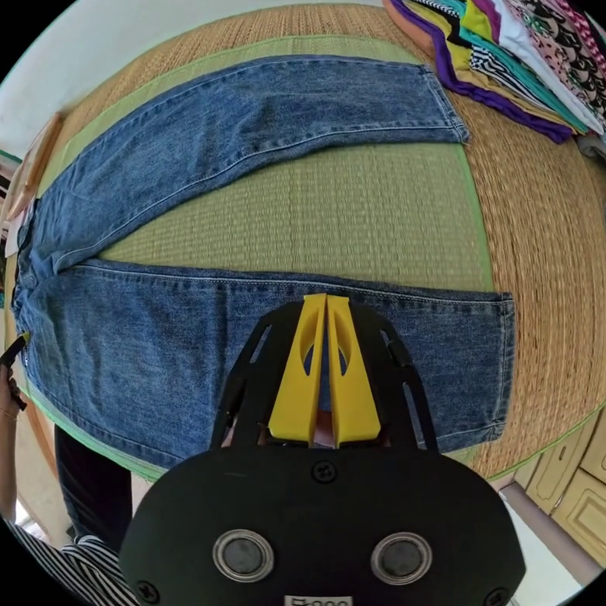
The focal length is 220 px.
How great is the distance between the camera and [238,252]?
23.2 centimetres

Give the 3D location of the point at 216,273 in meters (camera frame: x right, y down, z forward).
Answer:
(-0.097, -0.032, 0.232)

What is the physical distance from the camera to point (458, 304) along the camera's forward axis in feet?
0.656

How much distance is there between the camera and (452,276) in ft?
0.670

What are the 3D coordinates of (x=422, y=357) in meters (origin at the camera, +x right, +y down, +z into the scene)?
(0.126, 0.059, 0.203)

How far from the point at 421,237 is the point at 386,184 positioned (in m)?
0.073

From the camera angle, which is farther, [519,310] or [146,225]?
[146,225]

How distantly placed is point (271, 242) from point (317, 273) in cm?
6.0

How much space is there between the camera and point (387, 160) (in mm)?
213

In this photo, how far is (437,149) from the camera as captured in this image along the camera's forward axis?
0.206 meters

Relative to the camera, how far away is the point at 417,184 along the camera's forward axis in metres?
0.209

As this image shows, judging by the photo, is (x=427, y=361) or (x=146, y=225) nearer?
(x=427, y=361)

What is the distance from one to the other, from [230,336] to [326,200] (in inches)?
7.02

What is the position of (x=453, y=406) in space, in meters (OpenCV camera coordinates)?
(0.171, 0.120, 0.194)

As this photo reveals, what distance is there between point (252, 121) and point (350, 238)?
20.8 cm

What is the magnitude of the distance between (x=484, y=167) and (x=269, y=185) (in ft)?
0.969

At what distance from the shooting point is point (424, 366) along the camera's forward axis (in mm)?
202

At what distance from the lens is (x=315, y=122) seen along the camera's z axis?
0.217 metres

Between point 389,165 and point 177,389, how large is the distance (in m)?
0.363

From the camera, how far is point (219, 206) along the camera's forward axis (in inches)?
9.35
